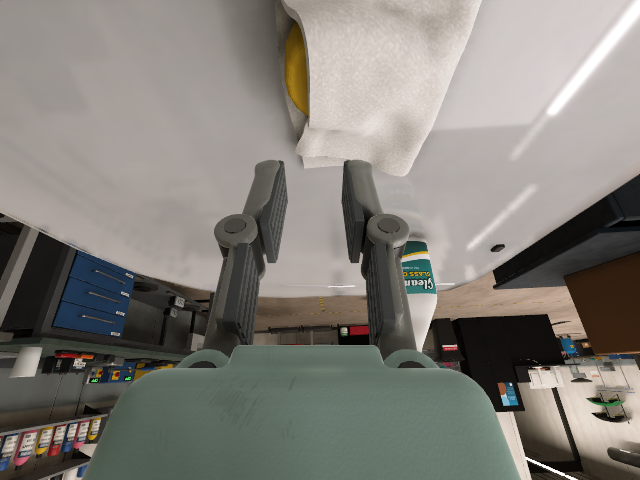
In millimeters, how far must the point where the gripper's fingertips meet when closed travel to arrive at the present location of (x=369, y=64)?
97

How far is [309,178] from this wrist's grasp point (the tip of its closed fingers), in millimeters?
207

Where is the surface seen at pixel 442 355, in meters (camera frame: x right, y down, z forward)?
(2.697, 2.542, 6.426)

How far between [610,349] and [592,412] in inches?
781.75

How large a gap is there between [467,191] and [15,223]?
9.754ft

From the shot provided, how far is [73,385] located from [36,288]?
1343 millimetres

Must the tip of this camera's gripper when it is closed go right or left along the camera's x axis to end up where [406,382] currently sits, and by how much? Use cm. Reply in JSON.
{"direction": "right", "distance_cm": 1.9}

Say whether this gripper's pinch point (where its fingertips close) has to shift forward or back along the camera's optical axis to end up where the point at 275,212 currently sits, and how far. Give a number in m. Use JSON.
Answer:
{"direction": "back", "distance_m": 0.020}

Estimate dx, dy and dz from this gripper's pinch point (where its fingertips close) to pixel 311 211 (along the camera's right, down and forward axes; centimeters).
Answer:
(-0.9, -2.1, 26.8)

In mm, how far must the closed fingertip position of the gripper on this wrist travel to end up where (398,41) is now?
110

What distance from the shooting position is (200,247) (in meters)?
0.498

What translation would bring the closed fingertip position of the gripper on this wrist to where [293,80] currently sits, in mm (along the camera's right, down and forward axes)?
(-14, -82, 49)

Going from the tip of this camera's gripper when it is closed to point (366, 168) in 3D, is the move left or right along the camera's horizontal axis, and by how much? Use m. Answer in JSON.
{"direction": "right", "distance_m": 0.024}

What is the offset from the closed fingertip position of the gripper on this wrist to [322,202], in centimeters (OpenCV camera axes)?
(0.6, -3.1, 24.8)

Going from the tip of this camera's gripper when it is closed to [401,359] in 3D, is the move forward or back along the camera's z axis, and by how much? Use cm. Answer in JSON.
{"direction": "back", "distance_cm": 6.6}

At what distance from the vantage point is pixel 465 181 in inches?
13.89

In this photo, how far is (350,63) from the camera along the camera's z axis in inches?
6.61

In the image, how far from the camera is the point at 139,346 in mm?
2424

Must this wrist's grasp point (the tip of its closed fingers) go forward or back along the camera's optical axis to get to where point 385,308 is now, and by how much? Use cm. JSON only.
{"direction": "back", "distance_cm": 5.5}

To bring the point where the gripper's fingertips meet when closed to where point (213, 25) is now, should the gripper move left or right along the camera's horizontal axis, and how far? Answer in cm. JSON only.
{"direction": "left", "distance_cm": 6.5}
